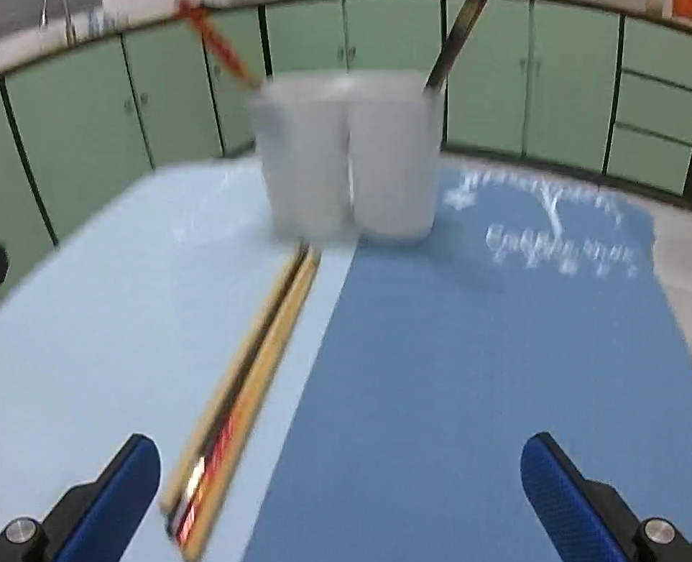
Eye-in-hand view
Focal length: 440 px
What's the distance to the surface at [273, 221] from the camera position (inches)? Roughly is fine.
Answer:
15 inches
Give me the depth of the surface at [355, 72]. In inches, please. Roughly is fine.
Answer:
75 inches
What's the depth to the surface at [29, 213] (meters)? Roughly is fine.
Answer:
1.21 meters
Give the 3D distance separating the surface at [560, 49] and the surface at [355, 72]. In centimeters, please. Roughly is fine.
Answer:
94 centimeters
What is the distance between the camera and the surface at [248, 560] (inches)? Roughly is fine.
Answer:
6 inches
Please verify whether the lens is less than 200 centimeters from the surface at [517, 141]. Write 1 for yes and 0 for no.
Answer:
1
